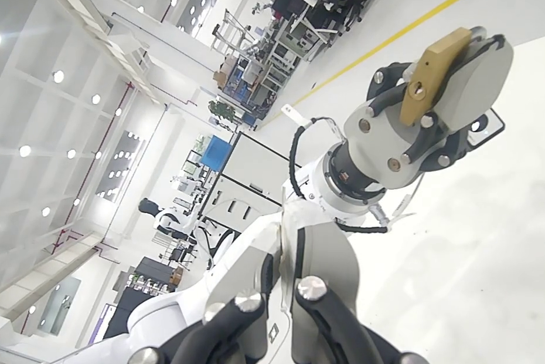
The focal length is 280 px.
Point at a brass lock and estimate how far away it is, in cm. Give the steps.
Position in the image: (428, 75)
Endpoints: (416, 64), (444, 80)
Size in the image = √((444 - 416)² + (80 - 64)²) = 32 px
True size ≈ 1.7 cm
Distance from the camera = focal length · true size / size in the image = 280 · 1.7 / 32 = 14.9 cm
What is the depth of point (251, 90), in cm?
585.7
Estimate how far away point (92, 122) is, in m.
5.44
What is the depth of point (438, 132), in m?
0.18
